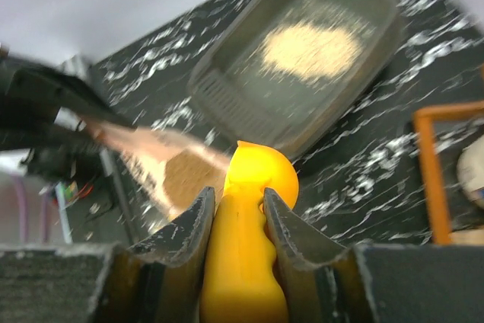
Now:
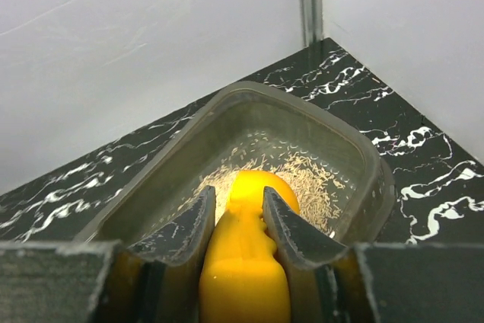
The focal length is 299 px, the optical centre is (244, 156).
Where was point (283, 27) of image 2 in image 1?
out of view
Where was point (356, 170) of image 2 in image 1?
[381, 20]
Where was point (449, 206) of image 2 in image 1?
[441, 47]
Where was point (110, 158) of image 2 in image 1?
[187, 26]
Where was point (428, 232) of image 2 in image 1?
[424, 64]
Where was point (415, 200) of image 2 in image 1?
[417, 46]
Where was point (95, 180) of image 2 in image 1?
[179, 42]
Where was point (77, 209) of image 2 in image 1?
[171, 63]
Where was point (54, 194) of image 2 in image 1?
[150, 54]
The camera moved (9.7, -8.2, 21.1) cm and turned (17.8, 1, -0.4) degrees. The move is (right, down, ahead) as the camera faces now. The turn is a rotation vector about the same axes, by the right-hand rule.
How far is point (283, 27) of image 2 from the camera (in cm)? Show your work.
In image 1: out of view, so can't triangulate
Estimated depth ≈ 57.1 cm
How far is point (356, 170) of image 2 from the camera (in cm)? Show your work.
In image 1: (381, 20)
Lens distortion: small
Without the rotation = (381, 20) rotated by (-17.8, -1, 0.4) degrees = (364, 122)
Shift in y = 122 − 170 = -48 px
Pixels from centre = 122 − 156 = -34 px
Depth = (focal length × move down − pixels from centre × move ahead) / shift = (299 × (-8.2) − (-34) × 21.1) / (-48) = (-2451.8 − (-717.4)) / (-48) = -1734.4 / (-48) = 36.1 cm
